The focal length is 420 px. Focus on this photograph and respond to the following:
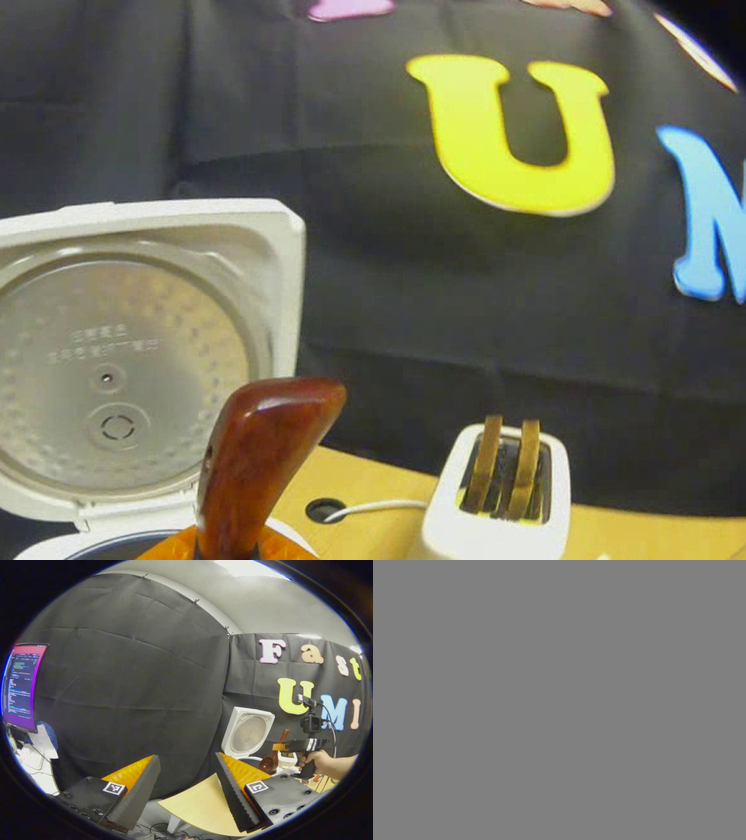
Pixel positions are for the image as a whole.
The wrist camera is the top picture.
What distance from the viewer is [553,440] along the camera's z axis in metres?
0.382

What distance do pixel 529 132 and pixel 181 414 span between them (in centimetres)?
66.3

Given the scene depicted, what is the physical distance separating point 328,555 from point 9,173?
0.900 m

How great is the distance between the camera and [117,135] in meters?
0.700

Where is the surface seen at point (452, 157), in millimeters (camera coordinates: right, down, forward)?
(142, -225, 639)

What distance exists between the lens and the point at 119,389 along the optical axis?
18.3 cm

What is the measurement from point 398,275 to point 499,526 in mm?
482

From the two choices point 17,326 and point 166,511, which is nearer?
point 17,326

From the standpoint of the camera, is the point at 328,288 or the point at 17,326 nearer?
the point at 17,326

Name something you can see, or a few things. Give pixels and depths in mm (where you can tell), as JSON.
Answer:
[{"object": "wooden spoon", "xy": [260, 449], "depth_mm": 78}, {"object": "wooden table", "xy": [666, 550]}, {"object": "white toaster", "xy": [483, 525], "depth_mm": 256}]

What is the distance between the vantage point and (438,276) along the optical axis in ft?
2.191

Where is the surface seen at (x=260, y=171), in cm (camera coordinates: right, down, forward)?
(-18.8, -22.9, 71.0)

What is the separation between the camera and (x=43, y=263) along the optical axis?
0.475 feet

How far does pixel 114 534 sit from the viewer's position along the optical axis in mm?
177

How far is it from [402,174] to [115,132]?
584 mm

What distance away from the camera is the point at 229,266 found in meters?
0.207

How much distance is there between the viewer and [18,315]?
0.465ft
